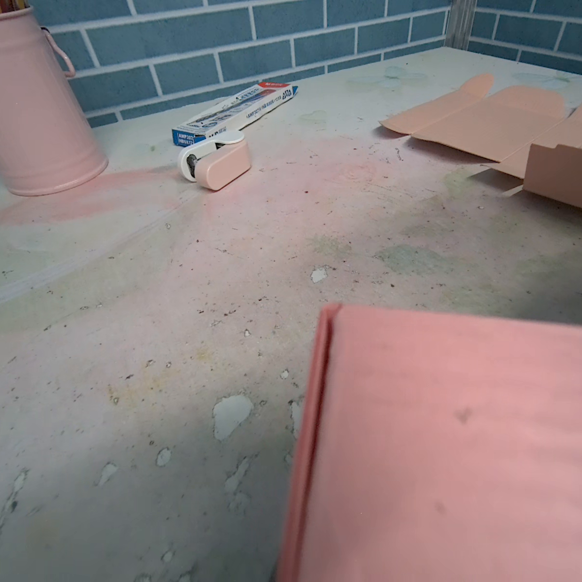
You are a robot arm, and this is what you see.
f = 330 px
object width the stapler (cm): 6.4
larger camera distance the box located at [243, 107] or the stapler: box
